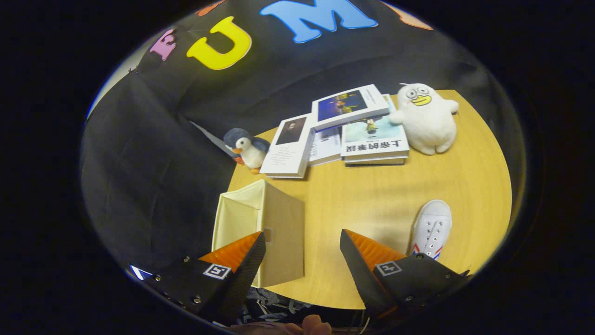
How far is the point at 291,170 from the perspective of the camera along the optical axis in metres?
0.455

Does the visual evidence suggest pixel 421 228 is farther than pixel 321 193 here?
No

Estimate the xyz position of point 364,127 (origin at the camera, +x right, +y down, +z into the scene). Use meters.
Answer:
(0.174, -0.148, 0.385)

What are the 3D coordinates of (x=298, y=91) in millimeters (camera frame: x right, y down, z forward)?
(-20, -450, 630)

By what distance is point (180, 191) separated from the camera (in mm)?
793

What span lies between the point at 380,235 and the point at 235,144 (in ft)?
1.826

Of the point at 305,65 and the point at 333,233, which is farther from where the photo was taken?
the point at 305,65

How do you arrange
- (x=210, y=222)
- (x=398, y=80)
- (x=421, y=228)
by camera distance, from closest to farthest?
(x=421, y=228)
(x=398, y=80)
(x=210, y=222)

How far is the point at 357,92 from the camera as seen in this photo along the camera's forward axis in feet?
1.432

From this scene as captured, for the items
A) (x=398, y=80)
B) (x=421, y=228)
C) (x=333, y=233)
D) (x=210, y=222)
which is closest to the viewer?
(x=421, y=228)

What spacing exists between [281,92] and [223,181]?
2.821 ft

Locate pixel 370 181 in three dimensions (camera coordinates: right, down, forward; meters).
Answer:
(0.182, 0.023, 0.379)

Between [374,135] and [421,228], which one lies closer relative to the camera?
[421,228]

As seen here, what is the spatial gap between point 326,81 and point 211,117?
0.783m

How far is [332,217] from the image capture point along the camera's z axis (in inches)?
15.39

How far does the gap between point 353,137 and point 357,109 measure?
0.355ft

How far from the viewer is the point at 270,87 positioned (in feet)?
2.039

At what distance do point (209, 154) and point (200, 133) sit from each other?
20.9 cm

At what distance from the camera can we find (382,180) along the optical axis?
0.361m

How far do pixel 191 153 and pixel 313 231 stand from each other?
1041 mm

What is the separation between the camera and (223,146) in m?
1.162

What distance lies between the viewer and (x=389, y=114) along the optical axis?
323 mm

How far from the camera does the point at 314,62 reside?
1.519 feet
